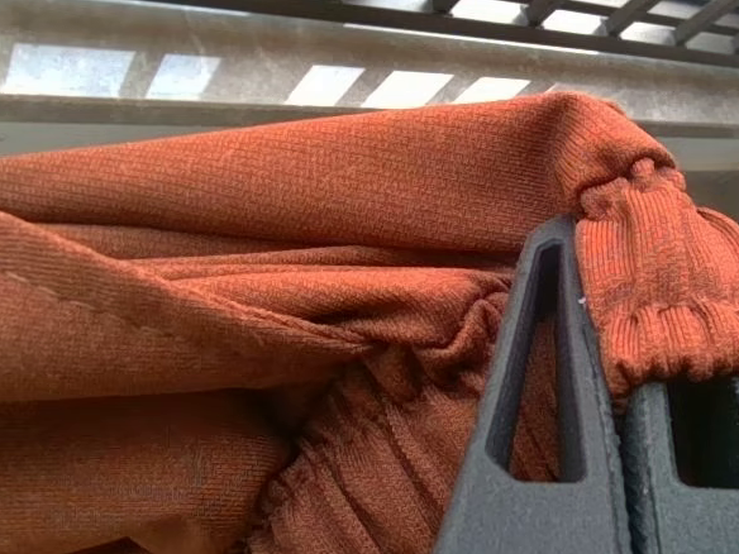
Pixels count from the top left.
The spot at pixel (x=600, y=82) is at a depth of 1.063 m.
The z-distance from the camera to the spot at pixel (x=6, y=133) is 0.759 m.
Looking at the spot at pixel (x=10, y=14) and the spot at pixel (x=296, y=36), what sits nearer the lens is the spot at pixel (x=10, y=14).
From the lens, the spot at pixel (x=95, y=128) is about 0.786 m away.
